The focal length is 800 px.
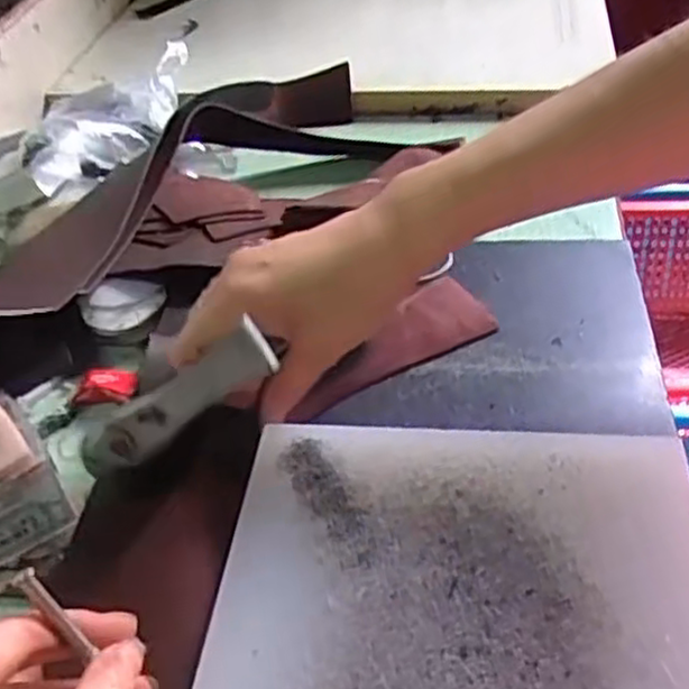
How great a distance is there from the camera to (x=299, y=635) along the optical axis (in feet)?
1.009

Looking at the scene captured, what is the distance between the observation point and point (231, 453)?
1.276 ft

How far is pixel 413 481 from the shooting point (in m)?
0.358

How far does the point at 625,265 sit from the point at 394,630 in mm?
307

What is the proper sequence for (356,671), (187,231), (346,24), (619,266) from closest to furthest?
(356,671), (619,266), (187,231), (346,24)

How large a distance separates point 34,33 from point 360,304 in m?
0.550

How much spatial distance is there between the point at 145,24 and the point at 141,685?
800 mm

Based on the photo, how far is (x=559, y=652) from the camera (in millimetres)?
291

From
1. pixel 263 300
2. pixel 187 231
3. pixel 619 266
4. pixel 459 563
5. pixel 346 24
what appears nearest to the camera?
pixel 459 563

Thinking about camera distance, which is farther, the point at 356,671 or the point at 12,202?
the point at 12,202

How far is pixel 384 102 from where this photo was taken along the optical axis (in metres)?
0.736

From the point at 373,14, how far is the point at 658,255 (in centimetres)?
43.6

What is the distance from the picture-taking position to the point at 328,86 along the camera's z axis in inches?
29.75

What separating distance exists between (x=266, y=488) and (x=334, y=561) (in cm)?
5.2

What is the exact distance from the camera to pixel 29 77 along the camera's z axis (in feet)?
2.440

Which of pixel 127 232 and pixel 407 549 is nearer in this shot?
pixel 407 549

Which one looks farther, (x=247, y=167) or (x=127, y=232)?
(x=247, y=167)

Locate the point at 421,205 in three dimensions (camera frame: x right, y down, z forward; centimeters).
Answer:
(3.5, -6.3, 36.8)

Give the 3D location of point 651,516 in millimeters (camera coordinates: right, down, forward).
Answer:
(131, 73, 332)

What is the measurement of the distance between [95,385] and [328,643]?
0.241 metres

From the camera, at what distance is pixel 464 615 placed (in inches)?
12.08

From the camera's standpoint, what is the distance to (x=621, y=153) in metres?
0.379

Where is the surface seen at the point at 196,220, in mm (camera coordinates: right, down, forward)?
(-103, -86, 570)
